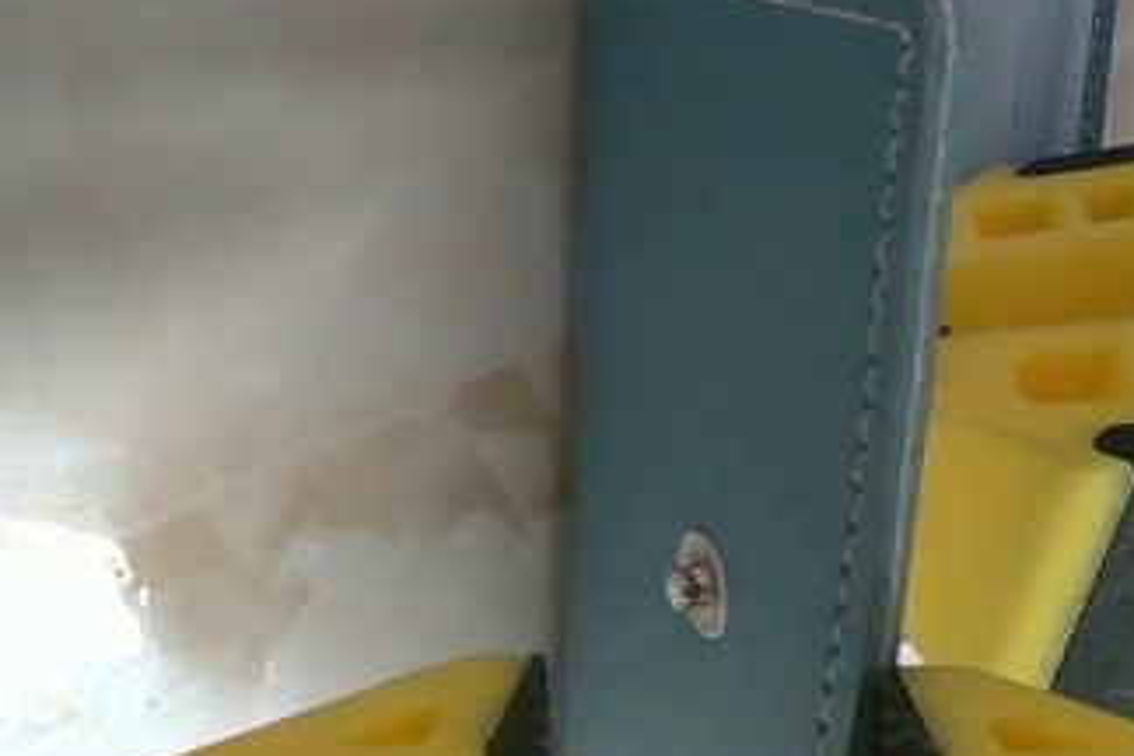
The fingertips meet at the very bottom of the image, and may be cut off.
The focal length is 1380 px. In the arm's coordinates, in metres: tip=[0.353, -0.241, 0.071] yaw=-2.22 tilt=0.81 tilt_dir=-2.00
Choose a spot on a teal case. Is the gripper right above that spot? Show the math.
Teal case: at (764, 82)
Spot straight below the gripper: (301, 464)
Offset right in the picture ≈ 0.022 m
Offset up in the picture ≈ 0.039 m
Picture right, in the arm's axes = (cos(yaw), sin(yaw)) = (cos(-2.22), sin(-2.22)) = (-0.605, -0.797)
Picture up, in the arm's axes = (-sin(yaw), cos(yaw)) = (0.797, -0.605)
Move = offset right · picture right + offset up · picture up = 0.022 · (-0.605, -0.797) + 0.039 · (0.797, -0.605) = (0.018, -0.041) m
New position = tip + move = (0.353, -0.241) + (0.018, -0.041) = (0.371, -0.282) m
Distance to move = √(0.018² + (-0.041)²) = 0.045 m
Lined up (within 0.02 m)? 0.045 ≥ 0.02, so no
